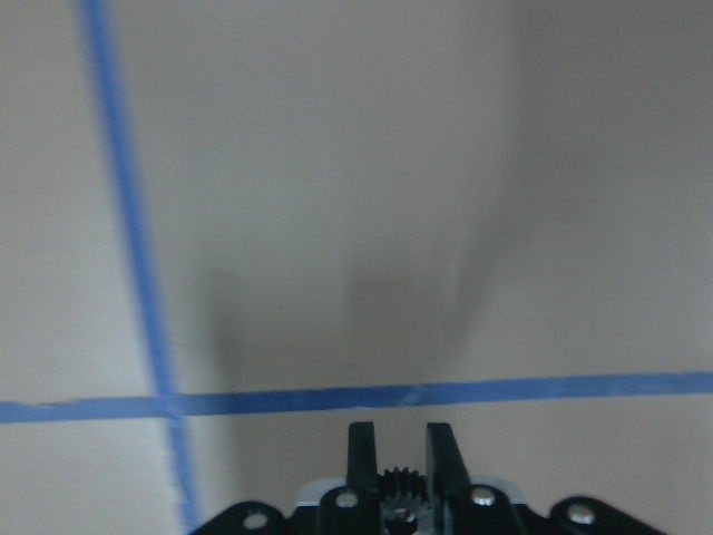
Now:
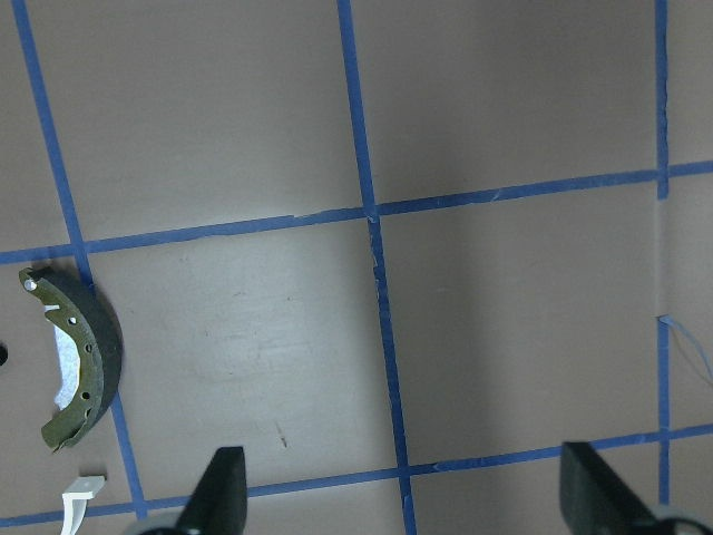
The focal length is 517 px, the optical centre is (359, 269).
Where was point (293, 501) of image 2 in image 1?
out of view
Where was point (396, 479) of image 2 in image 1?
out of view
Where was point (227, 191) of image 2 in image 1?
out of view
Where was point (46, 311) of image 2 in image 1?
out of view
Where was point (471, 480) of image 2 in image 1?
out of view
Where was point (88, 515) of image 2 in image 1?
out of view
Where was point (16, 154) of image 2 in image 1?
out of view
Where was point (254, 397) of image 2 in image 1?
out of view
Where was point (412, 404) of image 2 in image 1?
out of view
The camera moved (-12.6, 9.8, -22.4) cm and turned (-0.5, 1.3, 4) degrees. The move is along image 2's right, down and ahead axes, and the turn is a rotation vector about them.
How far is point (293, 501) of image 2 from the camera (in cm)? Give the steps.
Match in image 1: out of view, so can't triangulate
Estimated depth ≈ 47.4 cm
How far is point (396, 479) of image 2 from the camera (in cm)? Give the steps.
Match in image 1: out of view, so can't triangulate
Estimated depth ≈ 47.3 cm
